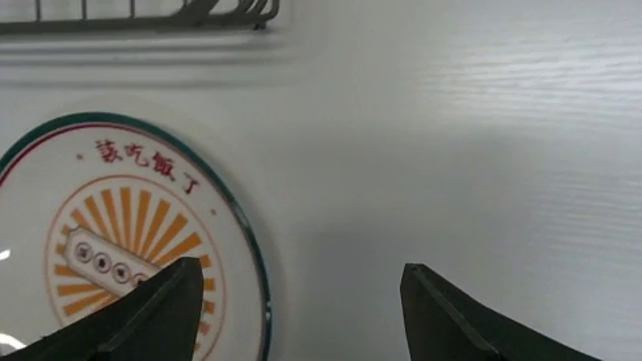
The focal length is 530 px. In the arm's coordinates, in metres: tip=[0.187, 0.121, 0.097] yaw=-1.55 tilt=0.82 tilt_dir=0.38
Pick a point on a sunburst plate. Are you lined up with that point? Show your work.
Sunburst plate: at (111, 257)
Going straight down, the gripper lands at: (384, 218)
Offset right in the picture: about -0.159 m
Offset up in the picture: about -0.028 m
Picture right, in the arm's axes = (cos(yaw), sin(yaw)) = (cos(-1.55), sin(-1.55)) = (0.021, -1.000)
Picture up, in the arm's axes = (-sin(yaw), cos(yaw)) = (1.000, 0.021)
Move = offset right * picture right + offset up * picture up = -0.159 * (0.021, -1.000) + (-0.028) * (1.000, 0.021) = (-0.031, 0.158) m
Target = tip + move = (0.187, 0.121) + (-0.031, 0.158) = (0.156, 0.279) m
Distance to move = sqrt((-0.031)^2 + 0.158^2) = 0.161 m
Lined up (within 0.02 m)? 0.161 >= 0.02, so no
